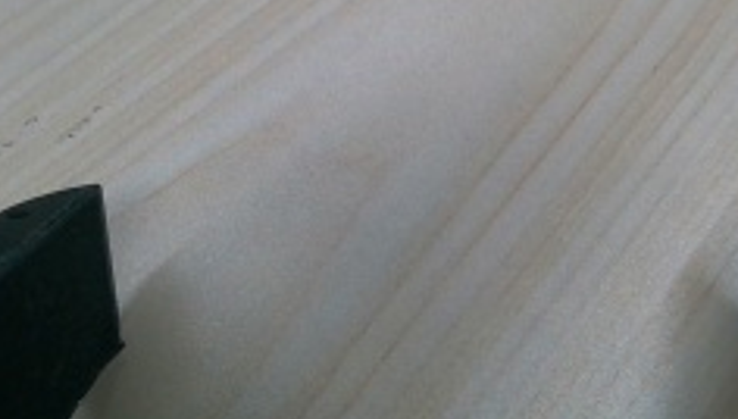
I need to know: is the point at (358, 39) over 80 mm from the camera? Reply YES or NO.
YES
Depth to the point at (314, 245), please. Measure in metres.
0.106 m
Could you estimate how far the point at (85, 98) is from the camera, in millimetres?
117 mm
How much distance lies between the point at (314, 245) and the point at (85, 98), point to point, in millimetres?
49 mm
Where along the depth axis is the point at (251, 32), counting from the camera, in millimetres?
122 mm
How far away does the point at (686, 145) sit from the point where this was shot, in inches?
4.4 in
